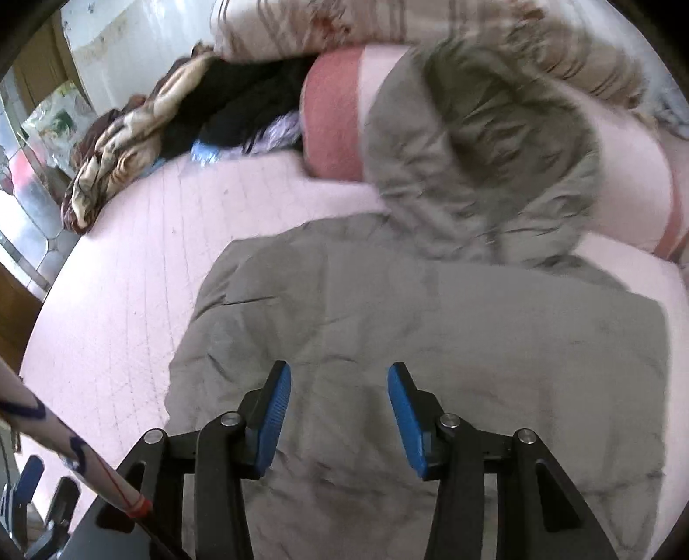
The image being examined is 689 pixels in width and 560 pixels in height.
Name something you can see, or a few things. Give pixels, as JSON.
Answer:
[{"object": "hooded olive coat", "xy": [430, 346]}]

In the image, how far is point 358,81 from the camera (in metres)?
0.303

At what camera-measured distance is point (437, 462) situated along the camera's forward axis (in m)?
0.057

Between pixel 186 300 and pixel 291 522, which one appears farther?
pixel 186 300

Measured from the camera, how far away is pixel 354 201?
34.7 centimetres

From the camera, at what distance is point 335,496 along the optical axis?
119 millimetres

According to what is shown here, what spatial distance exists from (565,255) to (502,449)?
25.5cm

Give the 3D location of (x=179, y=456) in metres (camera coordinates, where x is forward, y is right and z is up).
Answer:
(0.056, -0.050, -0.052)

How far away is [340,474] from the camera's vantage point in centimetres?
12.8

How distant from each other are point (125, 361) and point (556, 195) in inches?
19.33

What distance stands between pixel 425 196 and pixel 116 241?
0.483 metres

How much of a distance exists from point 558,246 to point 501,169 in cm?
12.2

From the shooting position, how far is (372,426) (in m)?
0.146

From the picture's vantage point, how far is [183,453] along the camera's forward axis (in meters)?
0.058

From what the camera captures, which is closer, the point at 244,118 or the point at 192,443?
the point at 192,443

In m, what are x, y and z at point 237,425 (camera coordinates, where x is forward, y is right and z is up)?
(0.066, -0.032, -0.042)

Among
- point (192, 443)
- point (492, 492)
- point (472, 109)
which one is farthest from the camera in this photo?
point (472, 109)

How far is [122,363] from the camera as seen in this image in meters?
0.207
